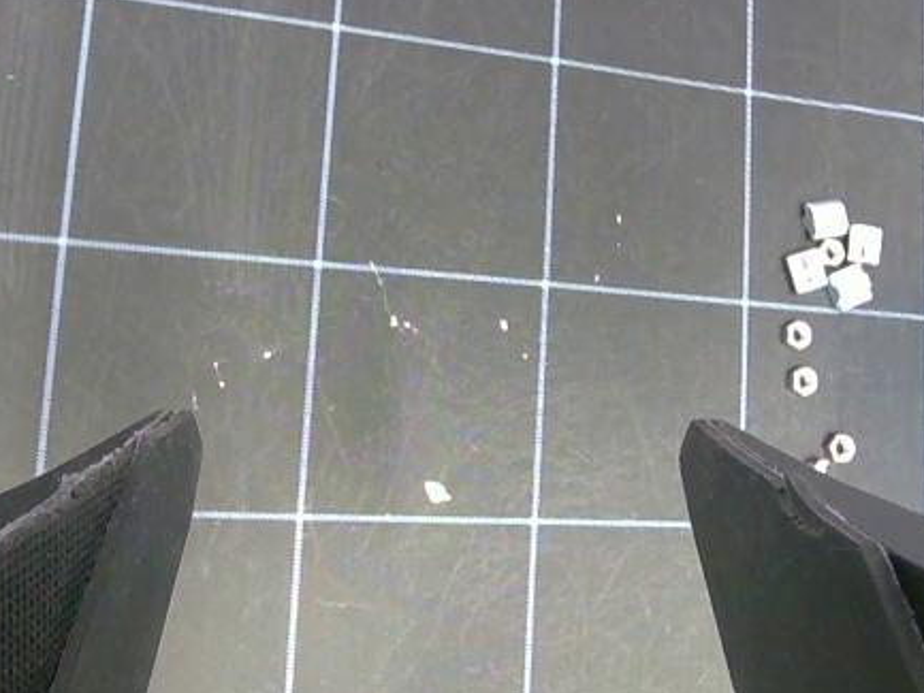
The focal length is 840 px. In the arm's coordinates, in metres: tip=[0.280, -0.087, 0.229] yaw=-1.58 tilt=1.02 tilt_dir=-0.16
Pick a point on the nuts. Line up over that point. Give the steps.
Nuts: pixel (835, 259)
Spot straight below the gripper: (328, 439)
Offset right in the picture ≈ 0.250 m
Offset up in the picture ≈ 0.088 m
Picture right, in the arm's axes = (cos(yaw), sin(yaw)) = (cos(-1.58), sin(-1.58)) = (-0.009, -1.000)
Picture up, in the arm's axes = (-sin(yaw), cos(yaw)) = (1.000, -0.009)
Move = offset right × picture right + offset up × picture up = 0.250 × (-0.009, -1.000) + 0.088 × (1.000, -0.009) = (0.086, -0.251) m
Goal = tip + move = (0.280, -0.087) + (0.086, -0.251) = (0.366, -0.338) m
Distance to move = √(0.086² + (-0.251)²) = 0.265 m
Lined up before moving (within 0.02 m)? 0.265 ≥ 0.02, so no
